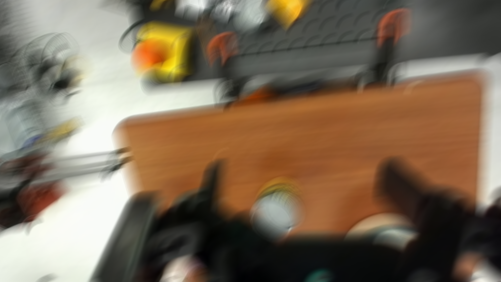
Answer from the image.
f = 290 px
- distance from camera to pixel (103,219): 1.61m
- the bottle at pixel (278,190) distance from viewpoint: 0.47m
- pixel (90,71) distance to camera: 1.36m
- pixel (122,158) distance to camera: 1.44m
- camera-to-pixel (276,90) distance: 1.22m
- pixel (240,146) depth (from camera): 0.50m
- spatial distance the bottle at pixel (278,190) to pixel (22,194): 1.40m
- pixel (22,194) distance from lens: 1.33m
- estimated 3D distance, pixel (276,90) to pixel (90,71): 0.88m
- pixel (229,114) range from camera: 0.49m
